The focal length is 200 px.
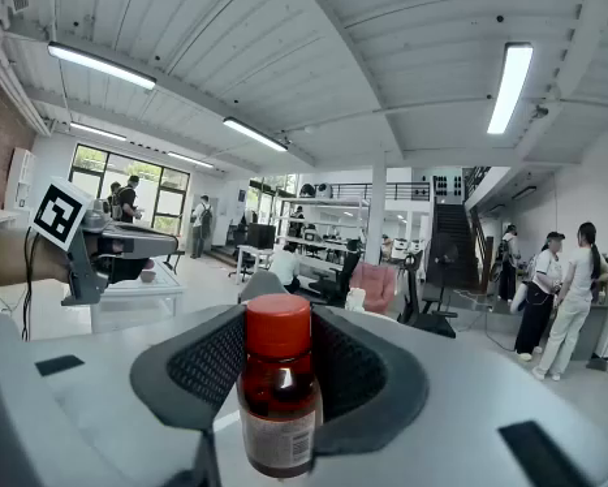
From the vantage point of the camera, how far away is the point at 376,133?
8.950 feet

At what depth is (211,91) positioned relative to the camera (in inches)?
76.97

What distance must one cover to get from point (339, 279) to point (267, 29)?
9.681ft

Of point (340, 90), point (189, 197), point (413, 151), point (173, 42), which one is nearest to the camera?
point (173, 42)

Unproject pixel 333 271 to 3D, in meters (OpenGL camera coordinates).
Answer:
(0.519, -0.488, -3.458)

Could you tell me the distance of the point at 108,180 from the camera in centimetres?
360.1

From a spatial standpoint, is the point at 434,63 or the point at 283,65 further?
the point at 283,65

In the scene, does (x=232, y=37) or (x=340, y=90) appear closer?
(x=232, y=37)

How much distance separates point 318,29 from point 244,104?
63.35 inches

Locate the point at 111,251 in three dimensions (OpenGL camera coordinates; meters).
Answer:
(-0.232, -0.020, -0.178)

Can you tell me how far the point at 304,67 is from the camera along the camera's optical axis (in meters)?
1.524

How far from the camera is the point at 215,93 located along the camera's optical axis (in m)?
1.992

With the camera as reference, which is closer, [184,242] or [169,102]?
[169,102]

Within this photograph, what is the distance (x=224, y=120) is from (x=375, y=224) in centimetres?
299.2

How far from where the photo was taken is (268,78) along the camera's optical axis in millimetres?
1727

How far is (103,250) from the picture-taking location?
0.562ft

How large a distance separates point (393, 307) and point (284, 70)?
12.898 ft

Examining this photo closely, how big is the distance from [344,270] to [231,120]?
8.315 ft

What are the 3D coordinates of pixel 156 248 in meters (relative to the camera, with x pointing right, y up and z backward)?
(-0.192, -0.012, -0.219)

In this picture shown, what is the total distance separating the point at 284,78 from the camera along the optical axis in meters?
1.721

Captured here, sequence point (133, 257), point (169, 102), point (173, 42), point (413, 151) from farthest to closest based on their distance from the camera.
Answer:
point (413, 151) → point (169, 102) → point (173, 42) → point (133, 257)

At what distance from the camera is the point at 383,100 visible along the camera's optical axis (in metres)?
1.883

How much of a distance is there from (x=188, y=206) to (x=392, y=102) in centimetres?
519.6
